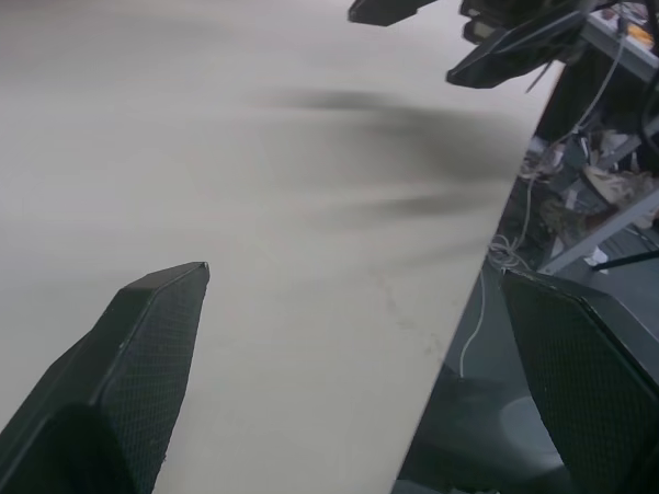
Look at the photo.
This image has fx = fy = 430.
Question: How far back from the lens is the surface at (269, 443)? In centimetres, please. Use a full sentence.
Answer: From the lens, the surface at (269, 443) is about 11.1 cm away.

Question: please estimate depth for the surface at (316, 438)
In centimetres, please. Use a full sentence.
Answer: Seen from the camera, the surface at (316, 438) lies at a depth of 11.7 cm.

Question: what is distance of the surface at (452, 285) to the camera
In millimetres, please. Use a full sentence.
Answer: Measured from the camera, the surface at (452, 285) is 176 mm away.

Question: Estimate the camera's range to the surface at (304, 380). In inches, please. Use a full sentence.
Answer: The surface at (304, 380) appears at a camera distance of 5.0 in.

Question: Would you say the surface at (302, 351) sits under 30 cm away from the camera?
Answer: Yep.

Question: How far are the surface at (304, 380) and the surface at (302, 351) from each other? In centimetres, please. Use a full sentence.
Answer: As the crow flies, the surface at (304, 380) to the surface at (302, 351) is 0.9 cm.

